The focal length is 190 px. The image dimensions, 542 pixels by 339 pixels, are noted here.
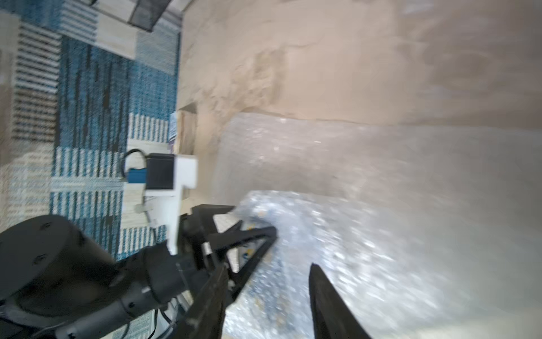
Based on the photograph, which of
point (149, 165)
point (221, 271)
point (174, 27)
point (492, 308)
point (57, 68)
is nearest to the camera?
point (221, 271)

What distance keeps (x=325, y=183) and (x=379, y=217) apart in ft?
0.20

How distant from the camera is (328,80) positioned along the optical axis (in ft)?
0.71

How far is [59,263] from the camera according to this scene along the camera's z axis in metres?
0.13

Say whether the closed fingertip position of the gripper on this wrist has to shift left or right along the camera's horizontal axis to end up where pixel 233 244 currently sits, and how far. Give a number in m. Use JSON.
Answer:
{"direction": "left", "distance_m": 0.036}

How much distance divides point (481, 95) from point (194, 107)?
0.48 meters

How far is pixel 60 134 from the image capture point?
1.534 ft

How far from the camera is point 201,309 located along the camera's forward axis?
6.6cm

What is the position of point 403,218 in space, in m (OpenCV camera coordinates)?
(0.115, 0.040, 0.161)

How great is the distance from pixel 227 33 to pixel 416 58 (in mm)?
342

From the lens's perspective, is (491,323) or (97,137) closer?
(491,323)

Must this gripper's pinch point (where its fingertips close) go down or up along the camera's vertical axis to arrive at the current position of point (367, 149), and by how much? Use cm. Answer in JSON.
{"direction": "up", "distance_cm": 6.8}

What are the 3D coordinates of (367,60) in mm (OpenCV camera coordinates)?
(99, -99, 188)

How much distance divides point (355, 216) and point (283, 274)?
111mm

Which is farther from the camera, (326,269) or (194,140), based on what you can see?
(194,140)

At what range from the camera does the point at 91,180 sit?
0.52 m

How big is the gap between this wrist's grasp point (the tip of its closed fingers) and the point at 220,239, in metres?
0.10

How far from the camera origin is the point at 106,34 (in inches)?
20.00

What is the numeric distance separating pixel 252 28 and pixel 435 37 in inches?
10.41

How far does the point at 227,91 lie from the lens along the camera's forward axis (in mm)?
369

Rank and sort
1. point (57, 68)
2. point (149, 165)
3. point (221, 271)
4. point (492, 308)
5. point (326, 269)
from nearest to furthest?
1. point (221, 271)
2. point (492, 308)
3. point (149, 165)
4. point (326, 269)
5. point (57, 68)

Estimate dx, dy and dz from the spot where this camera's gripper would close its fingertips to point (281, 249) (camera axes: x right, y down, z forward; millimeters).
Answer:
(15, 41, 136)

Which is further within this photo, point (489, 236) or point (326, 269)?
point (326, 269)

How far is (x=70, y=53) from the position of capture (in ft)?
1.52

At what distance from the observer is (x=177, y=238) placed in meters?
0.19

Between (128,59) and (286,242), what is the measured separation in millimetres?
647

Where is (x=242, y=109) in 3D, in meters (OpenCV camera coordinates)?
(-0.045, -0.095, 0.331)
